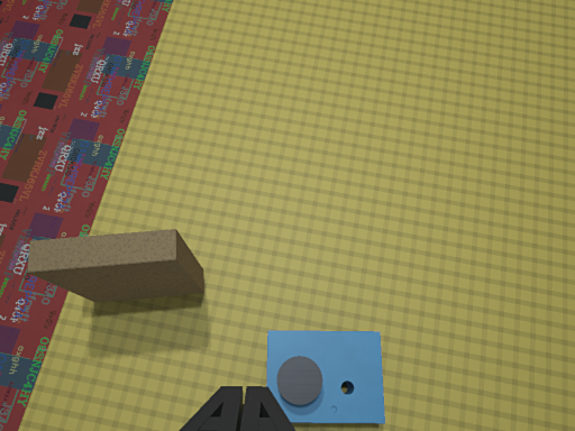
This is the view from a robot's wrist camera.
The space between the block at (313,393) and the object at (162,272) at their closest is 8 centimetres.
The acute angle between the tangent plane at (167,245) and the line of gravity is 90 degrees.
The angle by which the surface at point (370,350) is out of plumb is 90 degrees.
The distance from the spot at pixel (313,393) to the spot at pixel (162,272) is 17 centimetres.
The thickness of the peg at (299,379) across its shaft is 4 centimetres.
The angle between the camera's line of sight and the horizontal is 70 degrees.
